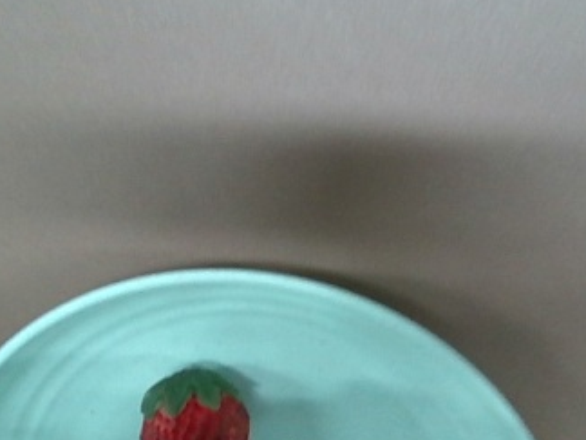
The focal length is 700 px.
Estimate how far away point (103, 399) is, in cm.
22.5
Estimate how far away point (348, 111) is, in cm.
19.7
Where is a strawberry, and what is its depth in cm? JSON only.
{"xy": [196, 422], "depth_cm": 19.7}
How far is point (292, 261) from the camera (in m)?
0.211
